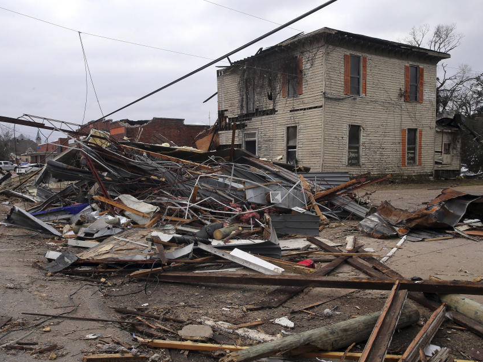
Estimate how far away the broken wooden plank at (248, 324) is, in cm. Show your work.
Edges: (228, 328), (265, 321)
Real size ≈ 36.8 cm
Apparent size = √((265 − 228)² + (328 − 321)²) = 38 px
Focal length ≈ 360 px
Distance from the camera = focal length × real size / apparent size = 360 × 36.8 / 38 = 348.6 cm
